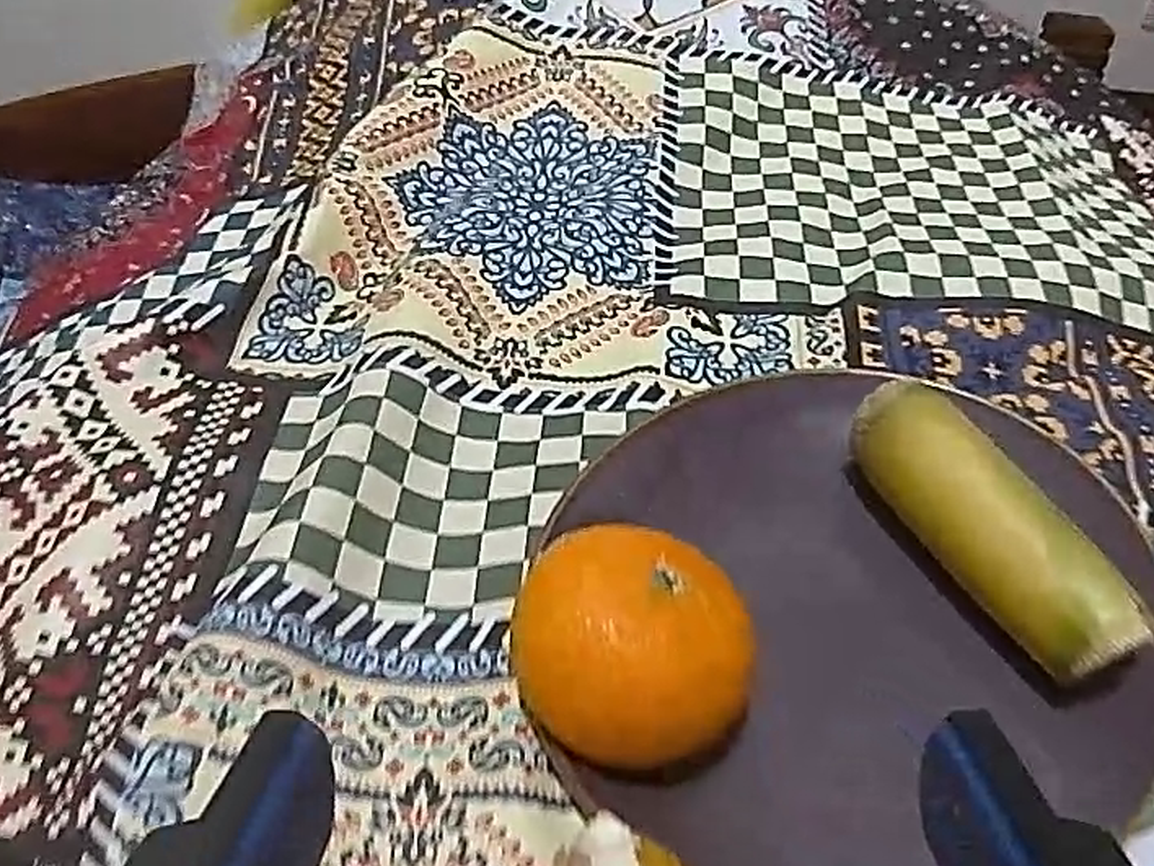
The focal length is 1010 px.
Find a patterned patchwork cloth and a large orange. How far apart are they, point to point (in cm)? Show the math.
Patterned patchwork cloth: at (543, 185), depth ≈ 45.8 cm
Large orange: at (633, 641), depth ≈ 23.5 cm
Offset across the image ≈ 17.9 cm
Depth offset = 45.8 - 23.5 = 22.3 cm
Distance = √(offset across the image² + depth offset²) = √(17.9² + 22.3²) = 28.6 cm
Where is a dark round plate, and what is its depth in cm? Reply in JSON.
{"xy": [796, 826], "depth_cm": 25.0}
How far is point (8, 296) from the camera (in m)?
0.706
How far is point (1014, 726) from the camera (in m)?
0.267
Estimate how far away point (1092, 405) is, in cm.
36.2
